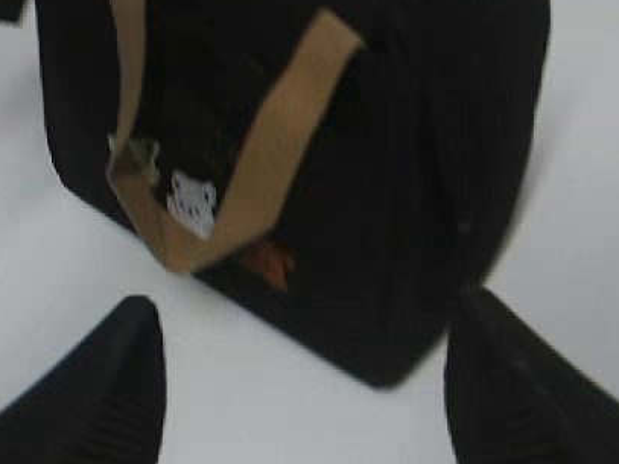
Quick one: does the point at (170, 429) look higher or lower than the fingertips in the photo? In the photo, the point at (170, 429) appears lower than the fingertips.
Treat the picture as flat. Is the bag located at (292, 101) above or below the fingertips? In the picture, the bag located at (292, 101) is above the fingertips.
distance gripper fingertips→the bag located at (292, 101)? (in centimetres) 20.8 cm away.
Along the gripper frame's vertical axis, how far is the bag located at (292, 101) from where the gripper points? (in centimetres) It's 2.1 cm down in the gripper's frame.
